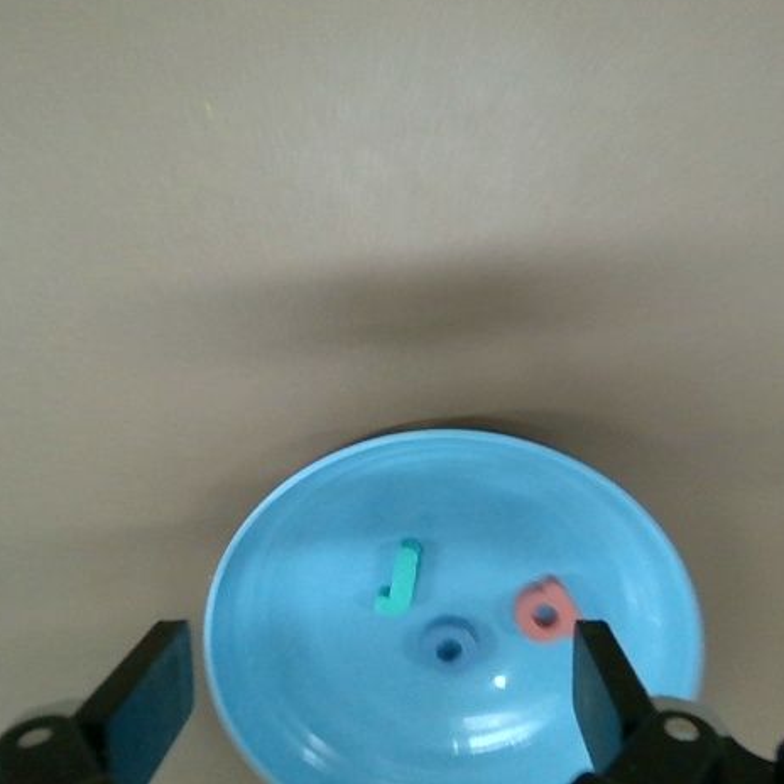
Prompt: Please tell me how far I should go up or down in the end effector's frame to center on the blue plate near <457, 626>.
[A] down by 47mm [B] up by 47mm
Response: [A]

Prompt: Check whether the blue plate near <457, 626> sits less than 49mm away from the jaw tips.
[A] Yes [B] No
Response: [B]

